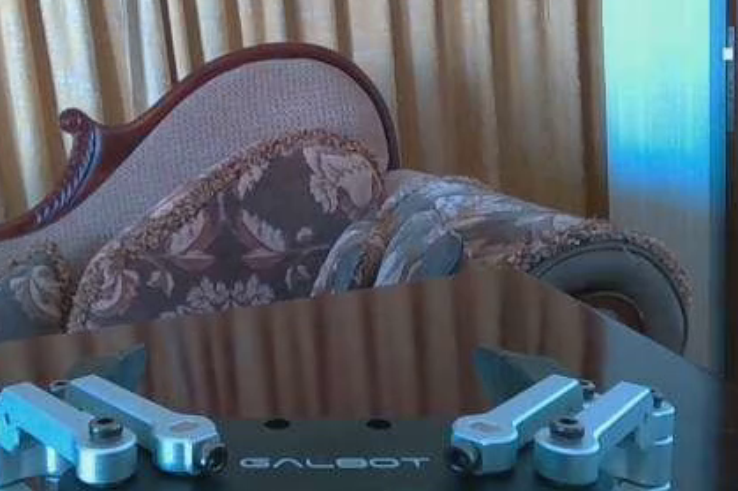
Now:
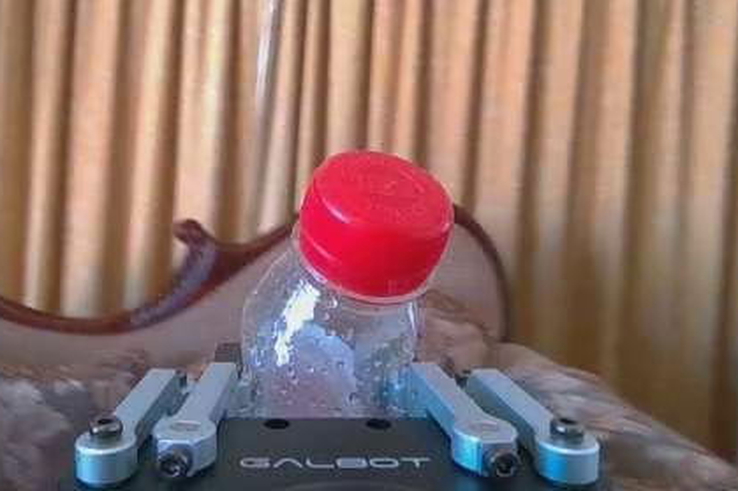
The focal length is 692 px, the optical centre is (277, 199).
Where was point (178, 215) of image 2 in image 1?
[60, 109]
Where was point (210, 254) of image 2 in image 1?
[100, 139]
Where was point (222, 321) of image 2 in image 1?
[124, 199]
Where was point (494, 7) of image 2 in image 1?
out of view
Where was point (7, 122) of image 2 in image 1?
out of view
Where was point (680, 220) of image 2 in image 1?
[539, 33]
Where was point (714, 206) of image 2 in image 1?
[567, 14]
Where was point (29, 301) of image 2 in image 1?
out of view
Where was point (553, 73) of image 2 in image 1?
out of view
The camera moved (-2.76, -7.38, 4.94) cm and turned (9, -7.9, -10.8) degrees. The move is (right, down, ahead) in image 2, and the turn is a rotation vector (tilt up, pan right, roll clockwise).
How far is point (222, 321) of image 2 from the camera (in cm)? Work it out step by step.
In image 1: (124, 199)
Lens distortion: small
Corrected for the turn = (124, 199) rotated by (-9, 7.9, 10.8) degrees = (213, 287)
Parallax in y = 287 - 321 = -34 px
Pixels from centre = 287 - 199 = 88 px
Depth = (focal length * move down - pixels from centre * move ahead) / parallax = (692 * (-7.38) - 88 * 4.94) / (-34) = (-5106.96 - 434.72) / (-34) = -5541.68 / (-34) = 163.0 cm
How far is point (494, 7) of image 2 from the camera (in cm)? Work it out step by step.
In image 1: out of view, so can't triangulate
Depth by eye: about 228.5 cm
